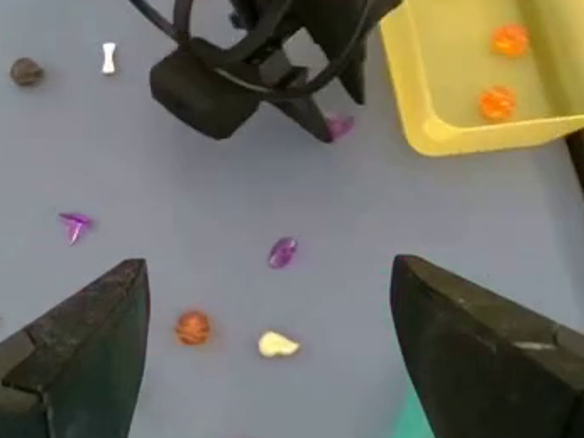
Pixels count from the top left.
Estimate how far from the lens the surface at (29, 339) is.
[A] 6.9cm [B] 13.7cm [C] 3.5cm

A

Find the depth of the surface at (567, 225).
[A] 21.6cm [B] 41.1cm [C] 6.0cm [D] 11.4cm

B

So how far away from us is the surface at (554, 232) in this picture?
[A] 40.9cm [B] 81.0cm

A

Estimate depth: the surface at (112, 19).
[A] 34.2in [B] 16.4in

B

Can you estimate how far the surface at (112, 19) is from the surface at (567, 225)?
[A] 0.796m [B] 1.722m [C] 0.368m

C

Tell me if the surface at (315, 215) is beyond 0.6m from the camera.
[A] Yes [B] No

B

